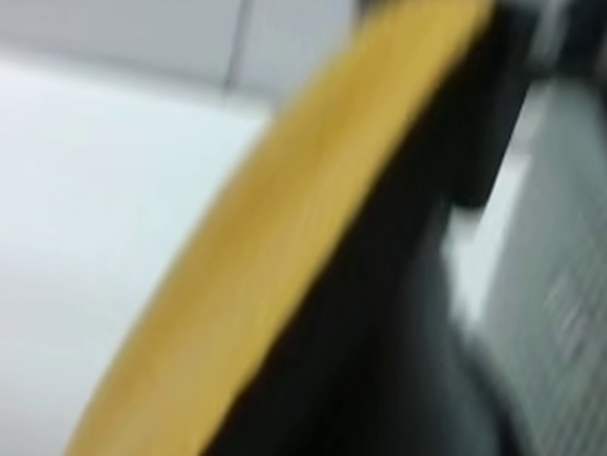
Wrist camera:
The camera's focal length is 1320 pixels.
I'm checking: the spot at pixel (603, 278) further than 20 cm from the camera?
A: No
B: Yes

B: Yes

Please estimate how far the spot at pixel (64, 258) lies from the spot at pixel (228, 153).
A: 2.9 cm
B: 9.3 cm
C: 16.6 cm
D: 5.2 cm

C: 16.6 cm

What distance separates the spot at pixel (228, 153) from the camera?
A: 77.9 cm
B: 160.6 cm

A: 77.9 cm

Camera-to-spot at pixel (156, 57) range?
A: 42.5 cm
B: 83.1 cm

B: 83.1 cm

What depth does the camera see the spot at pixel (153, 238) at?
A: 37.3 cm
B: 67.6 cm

B: 67.6 cm

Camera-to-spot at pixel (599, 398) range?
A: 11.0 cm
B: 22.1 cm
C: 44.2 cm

C: 44.2 cm

